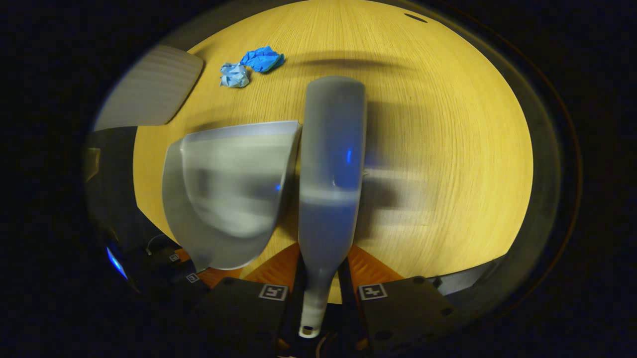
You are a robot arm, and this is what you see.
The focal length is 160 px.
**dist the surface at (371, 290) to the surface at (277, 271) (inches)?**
2.3 in

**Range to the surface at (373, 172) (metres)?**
0.123 m

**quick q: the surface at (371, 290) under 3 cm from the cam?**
Nope

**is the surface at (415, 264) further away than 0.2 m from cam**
Nope

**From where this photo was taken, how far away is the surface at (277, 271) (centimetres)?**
9.1 cm

